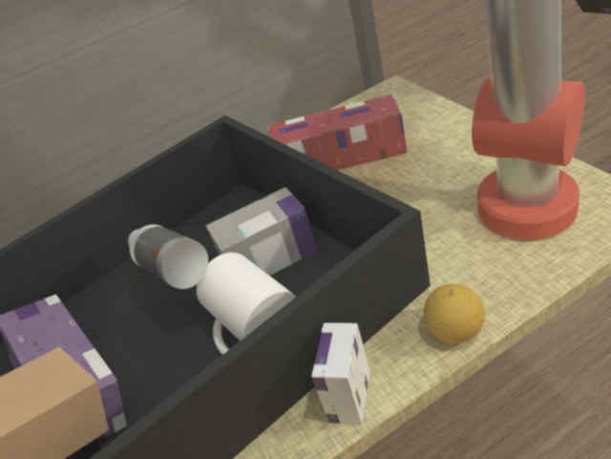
**Question:** Could you estimate how far the bottle @ [169, 255] is from the camera (inches)? Leave out the unit.
**Answer:** 25.6

**Question:** From where the camera sits, does the mug @ [239, 295] lie nearer than the box @ [347, 133]? True or false?
**Answer:** True

**Question:** Estimate the distance that separates the bottle @ [169, 255] and the box @ [347, 133]. (in inches) Leave out the unit.
**Answer:** 14.5

**Question:** Could you estimate how far pixel [464, 85] is from the camera (inches)? Leave out the unit.
**Answer:** 98.9

**Question:** distance camera pixel [299, 47]
(in inches) Leave out the unit.
**Answer:** 45.7

**Question:** i need the depth for pixel [230, 328]
(in inches) Leave out the unit.
**Answer:** 25.6

**Question:** How far does the camera sit from pixel [104, 206] (inches)? Leave out the unit.
**Answer:** 32.5

**Question:** Assess if pixel [187, 150] is at a larger distance from the camera than pixel [579, 87]. True or false?
**Answer:** True

